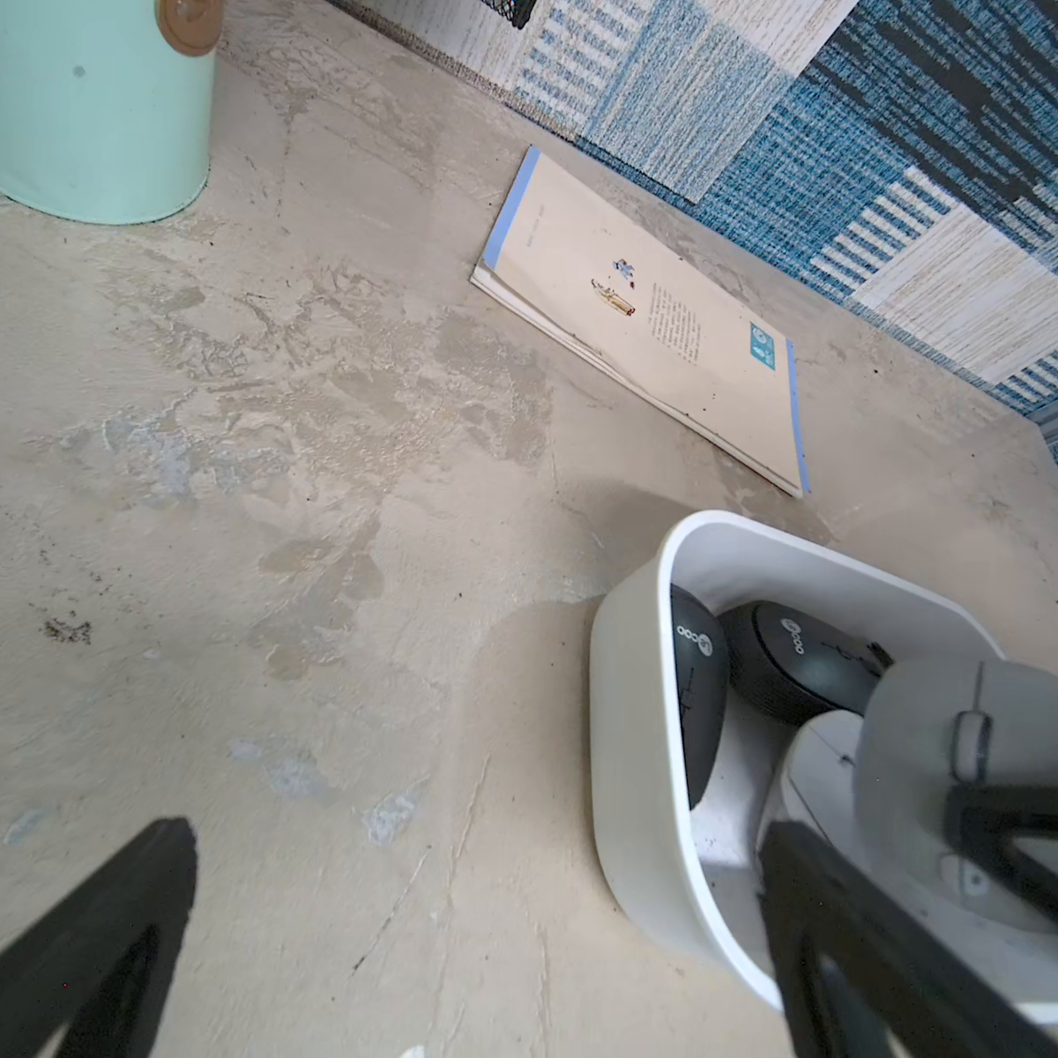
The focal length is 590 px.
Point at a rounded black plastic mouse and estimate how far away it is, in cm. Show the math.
Position in the image: (802, 670)
Edges: (770, 716), (815, 618)
Size in pixels = √((815 − 770)² + (716 − 618)²) = 108 px
Actual size ≈ 5.3 cm
Depth = focal length × actual size / size in pixels = 590 × 5.3 / 108 = 29.0 cm
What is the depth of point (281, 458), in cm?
24.8
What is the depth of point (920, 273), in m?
0.59
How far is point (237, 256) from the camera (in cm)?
28.0
